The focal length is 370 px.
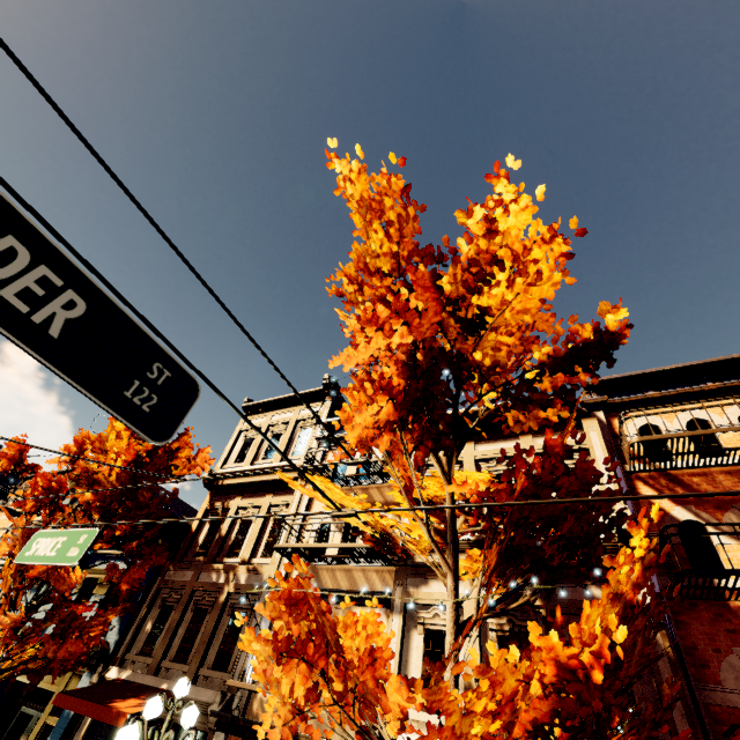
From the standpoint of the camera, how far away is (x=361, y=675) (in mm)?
4406

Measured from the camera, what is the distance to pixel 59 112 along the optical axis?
1910 mm

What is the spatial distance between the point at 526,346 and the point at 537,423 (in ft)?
4.17

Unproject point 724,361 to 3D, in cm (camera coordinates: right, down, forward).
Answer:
(899, -22, 939)

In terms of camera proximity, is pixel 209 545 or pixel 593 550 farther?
pixel 209 545

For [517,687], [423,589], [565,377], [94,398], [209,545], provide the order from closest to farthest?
1. [94,398]
2. [517,687]
3. [565,377]
4. [423,589]
5. [209,545]

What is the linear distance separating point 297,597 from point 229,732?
24.2 feet

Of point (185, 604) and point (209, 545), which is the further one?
point (209, 545)

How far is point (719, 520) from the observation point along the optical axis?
24.6 ft

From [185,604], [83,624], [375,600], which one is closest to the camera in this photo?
[375,600]

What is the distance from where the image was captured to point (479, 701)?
3.14 metres

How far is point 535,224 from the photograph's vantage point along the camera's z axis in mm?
5125

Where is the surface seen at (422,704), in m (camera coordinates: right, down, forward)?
(0.76, 4.83, 5.34)

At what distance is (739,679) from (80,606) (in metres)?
15.8

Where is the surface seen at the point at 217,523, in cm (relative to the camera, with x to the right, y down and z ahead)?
(-596, 600, 1450)

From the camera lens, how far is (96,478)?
1132 centimetres

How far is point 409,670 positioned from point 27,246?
32.0ft

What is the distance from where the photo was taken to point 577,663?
3.23 m

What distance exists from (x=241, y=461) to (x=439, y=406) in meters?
12.4

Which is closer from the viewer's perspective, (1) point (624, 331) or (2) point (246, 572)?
(1) point (624, 331)

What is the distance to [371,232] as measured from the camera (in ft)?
19.5

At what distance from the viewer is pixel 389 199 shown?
17.6 feet

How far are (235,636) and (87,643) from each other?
3.66 meters
